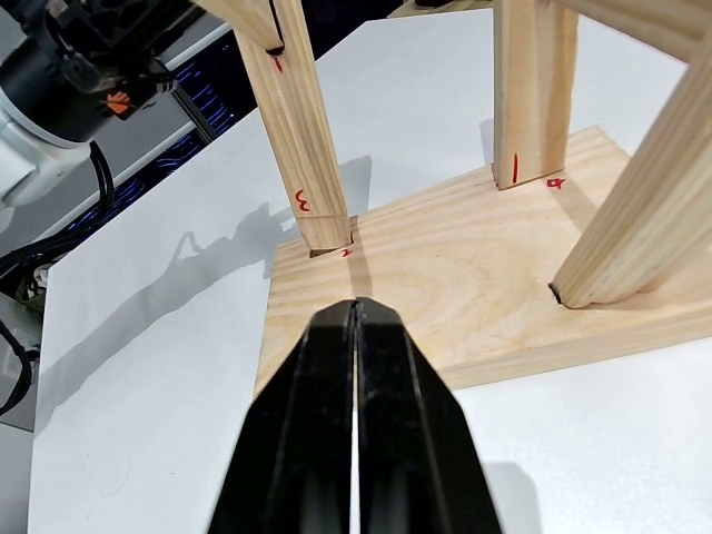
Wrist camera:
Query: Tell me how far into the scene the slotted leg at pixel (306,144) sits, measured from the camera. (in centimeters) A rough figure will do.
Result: Approximately 20 centimeters
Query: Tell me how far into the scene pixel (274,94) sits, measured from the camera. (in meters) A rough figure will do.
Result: Approximately 0.19 meters
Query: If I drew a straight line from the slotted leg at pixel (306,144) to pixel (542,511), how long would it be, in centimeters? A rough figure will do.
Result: Approximately 22 centimeters
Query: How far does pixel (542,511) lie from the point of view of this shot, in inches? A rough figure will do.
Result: Approximately 5 inches
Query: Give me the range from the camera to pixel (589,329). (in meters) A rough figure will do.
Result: Approximately 0.14 meters
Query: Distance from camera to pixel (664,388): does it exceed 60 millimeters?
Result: Yes
